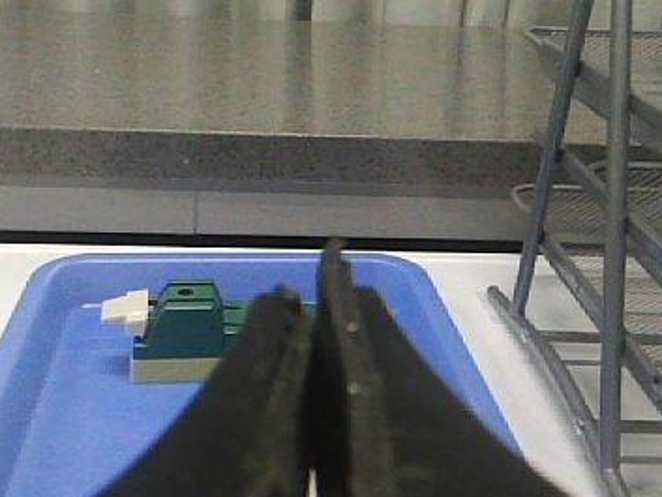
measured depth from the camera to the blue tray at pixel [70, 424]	50.3 cm
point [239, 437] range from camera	8.5 cm
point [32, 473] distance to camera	46.1 cm
